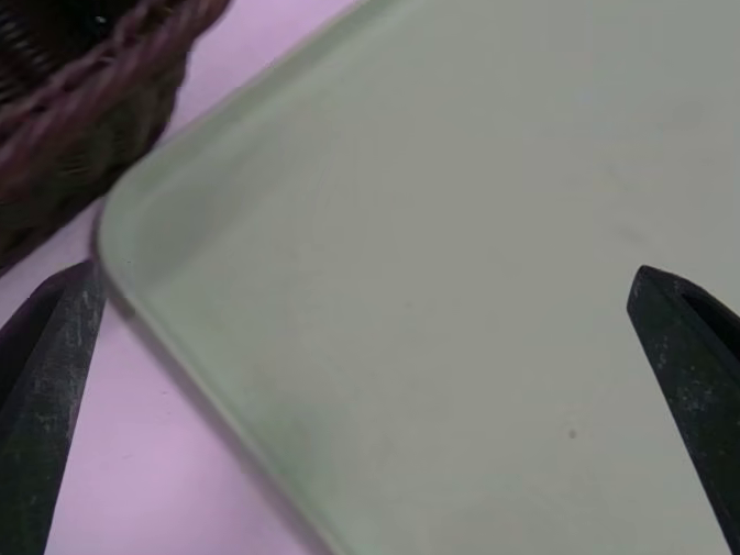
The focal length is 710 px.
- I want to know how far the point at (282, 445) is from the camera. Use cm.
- Maybe 25 cm.
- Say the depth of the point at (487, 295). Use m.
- I'd say 0.27 m.
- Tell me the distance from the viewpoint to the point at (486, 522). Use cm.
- Roughly 24 cm.
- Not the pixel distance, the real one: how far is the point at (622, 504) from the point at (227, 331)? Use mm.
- Estimated: 150 mm.
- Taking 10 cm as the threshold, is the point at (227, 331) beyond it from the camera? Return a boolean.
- True
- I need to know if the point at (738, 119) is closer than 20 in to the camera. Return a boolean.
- True
